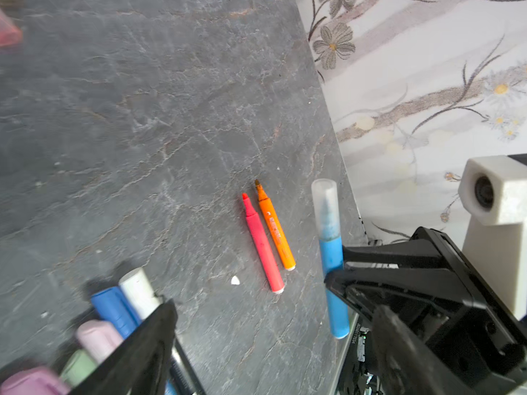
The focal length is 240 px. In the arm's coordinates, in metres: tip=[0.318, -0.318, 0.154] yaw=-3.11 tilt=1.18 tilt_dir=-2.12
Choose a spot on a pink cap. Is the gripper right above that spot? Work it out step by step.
Pink cap: pixel (98, 338)
Where the gripper would land: (125, 304)
Gap right in the image: about -0.013 m
Gap up in the image: about -0.017 m
Image right, in the arm's axes = (cos(yaw), sin(yaw)) = (cos(-3.11), sin(-3.11)) = (-1.000, -0.032)
Image up, in the arm's axes = (-sin(yaw), cos(yaw)) = (0.032, -1.000)
Move = gap right * image right + gap up * image up = -0.013 * (-1.000, -0.032) + (-0.017) * (0.032, -1.000) = (0.012, 0.017) m
Target = tip + move = (0.318, -0.318) + (0.012, 0.017) = (0.330, -0.301) m
Length of the move = sqrt(0.012^2 + 0.017^2) = 0.021 m
Lined up (within 0.02 m)? 0.021 >= 0.02, so no
